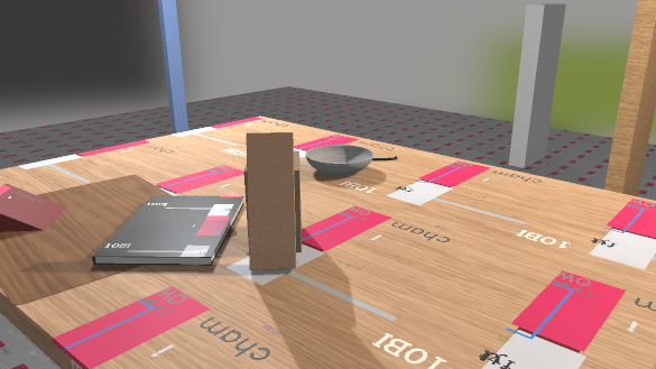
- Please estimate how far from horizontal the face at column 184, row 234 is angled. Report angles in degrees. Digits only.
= 0
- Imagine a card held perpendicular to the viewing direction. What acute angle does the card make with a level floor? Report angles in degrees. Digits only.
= 71
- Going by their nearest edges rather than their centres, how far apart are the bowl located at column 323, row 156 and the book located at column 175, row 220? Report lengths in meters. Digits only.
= 0.153
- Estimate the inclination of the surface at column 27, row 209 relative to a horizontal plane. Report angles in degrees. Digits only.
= 28
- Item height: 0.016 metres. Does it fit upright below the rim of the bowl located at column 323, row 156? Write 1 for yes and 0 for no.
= 1
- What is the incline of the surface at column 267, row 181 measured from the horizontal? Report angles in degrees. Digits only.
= 72
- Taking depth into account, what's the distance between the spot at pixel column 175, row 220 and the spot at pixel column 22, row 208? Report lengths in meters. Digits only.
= 0.207
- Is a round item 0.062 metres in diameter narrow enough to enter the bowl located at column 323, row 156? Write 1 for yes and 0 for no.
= 1
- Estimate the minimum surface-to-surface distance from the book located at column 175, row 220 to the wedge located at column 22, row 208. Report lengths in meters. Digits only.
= 0.104
